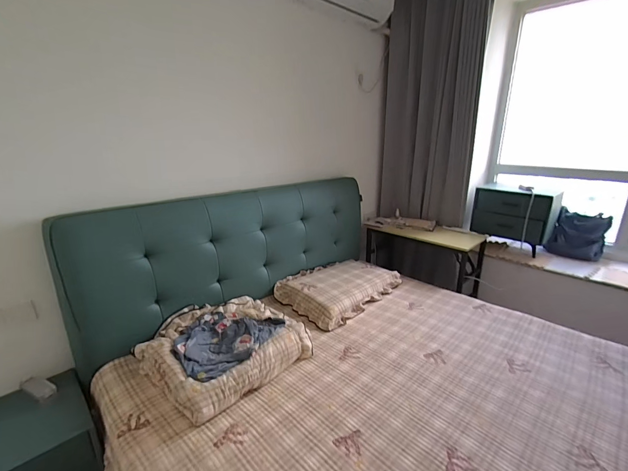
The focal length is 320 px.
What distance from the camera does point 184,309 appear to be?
144.7cm

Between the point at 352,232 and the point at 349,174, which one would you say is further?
the point at 349,174

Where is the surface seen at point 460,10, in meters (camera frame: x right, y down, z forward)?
(0.925, -1.420, 2.005)

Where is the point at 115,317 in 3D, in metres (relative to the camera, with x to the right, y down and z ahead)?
(-0.807, 0.333, 1.290)

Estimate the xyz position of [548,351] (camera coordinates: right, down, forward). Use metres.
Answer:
(1.033, 0.509, 1.398)

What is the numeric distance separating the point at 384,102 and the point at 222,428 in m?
2.302

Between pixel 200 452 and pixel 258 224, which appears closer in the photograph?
pixel 200 452

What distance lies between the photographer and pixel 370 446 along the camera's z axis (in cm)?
98.5

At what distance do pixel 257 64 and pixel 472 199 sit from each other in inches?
70.98

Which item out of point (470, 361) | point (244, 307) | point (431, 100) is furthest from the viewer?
point (431, 100)

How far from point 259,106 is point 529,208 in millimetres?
2002

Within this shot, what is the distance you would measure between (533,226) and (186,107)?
2469 mm

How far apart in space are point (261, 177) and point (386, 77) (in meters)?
1.227

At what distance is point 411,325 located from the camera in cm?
159.6

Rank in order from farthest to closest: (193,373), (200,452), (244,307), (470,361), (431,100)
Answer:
(431,100) > (244,307) > (470,361) > (193,373) > (200,452)

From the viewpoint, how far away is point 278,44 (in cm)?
203.6

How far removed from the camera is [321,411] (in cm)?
110.7

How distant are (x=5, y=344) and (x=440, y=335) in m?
1.807

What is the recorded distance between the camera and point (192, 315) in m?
1.456

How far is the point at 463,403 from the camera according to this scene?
1133mm

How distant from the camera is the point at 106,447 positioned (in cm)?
111.5

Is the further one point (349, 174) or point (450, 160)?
point (349, 174)

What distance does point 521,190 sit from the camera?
2.250 m
